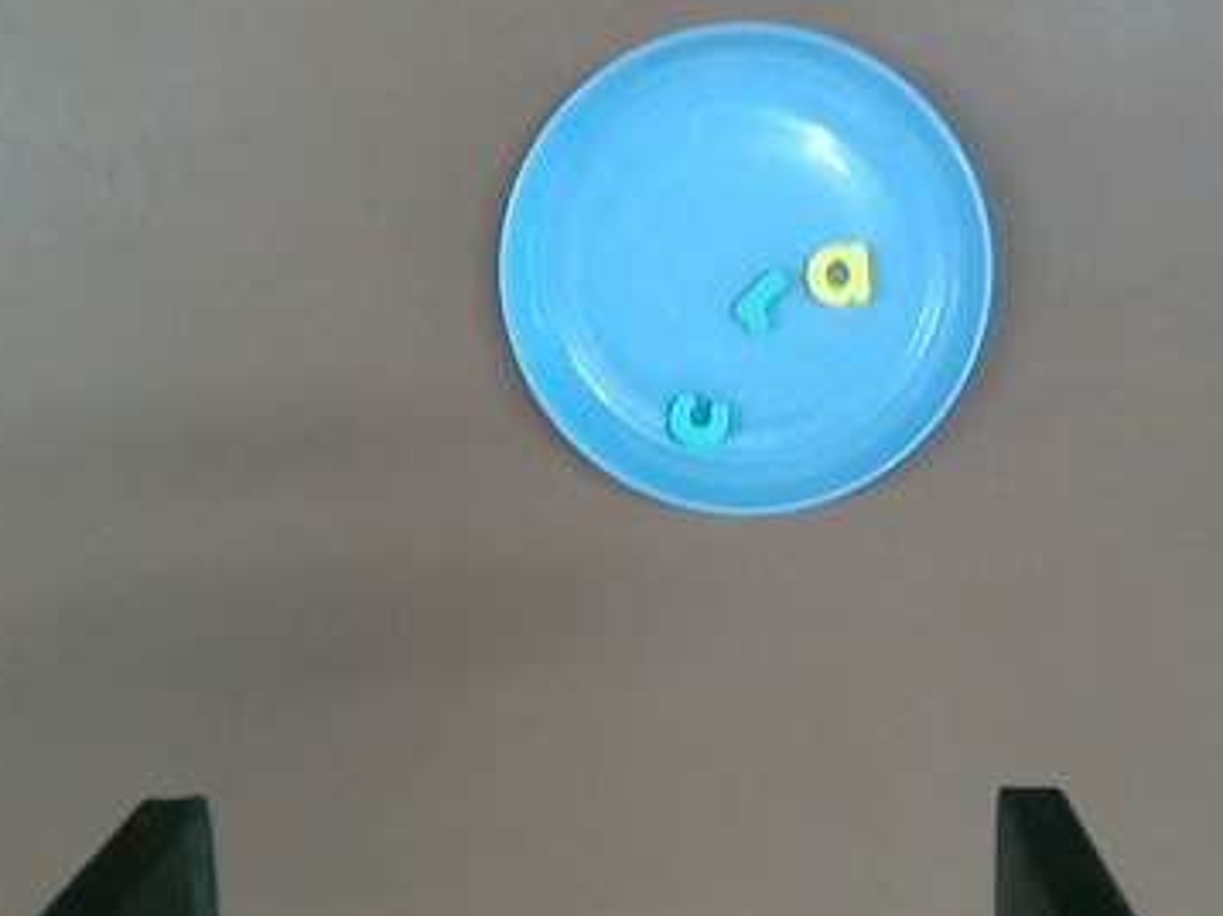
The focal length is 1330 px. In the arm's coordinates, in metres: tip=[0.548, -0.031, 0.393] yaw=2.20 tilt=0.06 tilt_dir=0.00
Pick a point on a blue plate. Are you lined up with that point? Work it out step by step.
Blue plate: at (729, 377)
Where the gripper would land: (706, 343)
Gap right in the picture ≈ 0.009 m
Gap up in the picture ≈ -0.014 m
Picture right, in the arm's axes = (cos(yaw), sin(yaw)) = (cos(2.20), sin(2.20)) = (-0.589, 0.808)
Picture up, in the arm's axes = (-sin(yaw), cos(yaw)) = (-0.808, -0.589)
Move = gap right × picture right + gap up × picture up = 0.009 × (-0.589, 0.808) + (-0.014) × (-0.808, -0.589) = (0.006, 0.016) m
Target = tip + move = (0.548, -0.031) + (0.006, 0.016) = (0.554, -0.015) m
Distance to move = √(0.006² + 0.016²) = 0.017 m
Lined up (within 0.02 m)? 0.017 < 0.02, so yes
